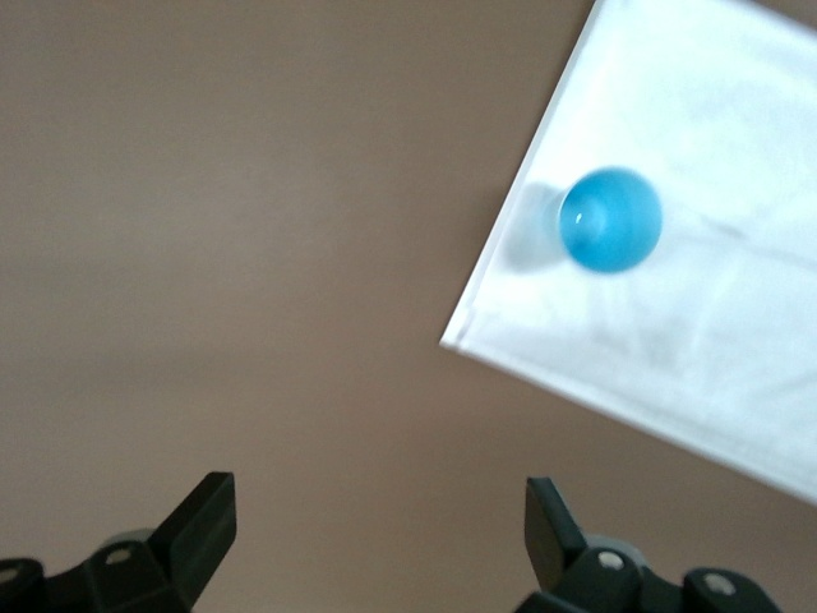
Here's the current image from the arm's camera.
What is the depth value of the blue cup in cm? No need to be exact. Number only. 41
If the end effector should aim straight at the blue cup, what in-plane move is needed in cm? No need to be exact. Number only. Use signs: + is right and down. 17, -12
